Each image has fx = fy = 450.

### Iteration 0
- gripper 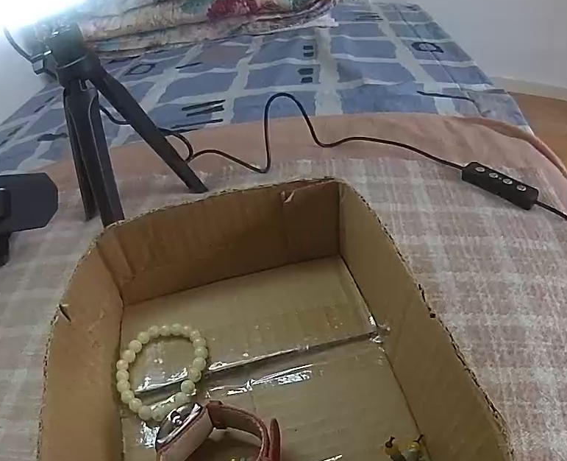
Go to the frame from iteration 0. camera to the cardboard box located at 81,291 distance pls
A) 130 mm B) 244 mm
B) 244 mm
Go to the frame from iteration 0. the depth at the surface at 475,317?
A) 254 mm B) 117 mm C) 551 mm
A) 254 mm

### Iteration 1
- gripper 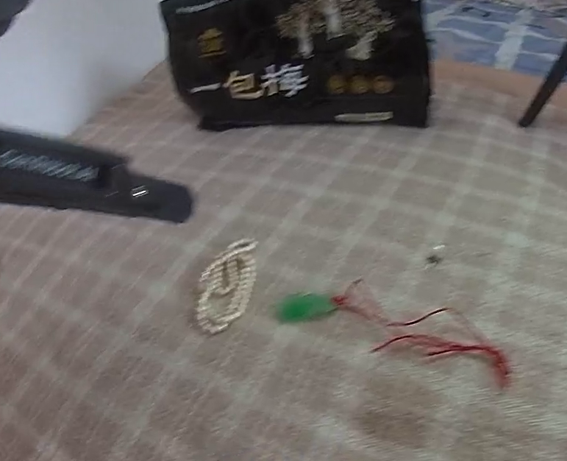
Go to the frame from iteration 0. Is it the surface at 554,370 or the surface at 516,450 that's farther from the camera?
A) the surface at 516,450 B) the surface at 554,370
B) the surface at 554,370
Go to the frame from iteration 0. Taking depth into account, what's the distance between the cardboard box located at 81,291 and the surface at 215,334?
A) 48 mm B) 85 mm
B) 85 mm
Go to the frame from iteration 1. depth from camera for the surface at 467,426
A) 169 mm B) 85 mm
A) 169 mm
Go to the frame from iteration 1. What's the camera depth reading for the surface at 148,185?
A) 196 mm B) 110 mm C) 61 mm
A) 196 mm
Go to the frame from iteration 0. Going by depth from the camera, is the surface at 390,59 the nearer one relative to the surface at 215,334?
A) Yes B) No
B) No
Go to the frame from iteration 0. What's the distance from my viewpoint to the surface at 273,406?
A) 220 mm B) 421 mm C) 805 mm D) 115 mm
A) 220 mm
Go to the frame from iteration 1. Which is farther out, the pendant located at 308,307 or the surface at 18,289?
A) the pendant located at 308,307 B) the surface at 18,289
B) the surface at 18,289
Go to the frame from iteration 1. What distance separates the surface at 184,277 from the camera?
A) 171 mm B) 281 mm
B) 281 mm
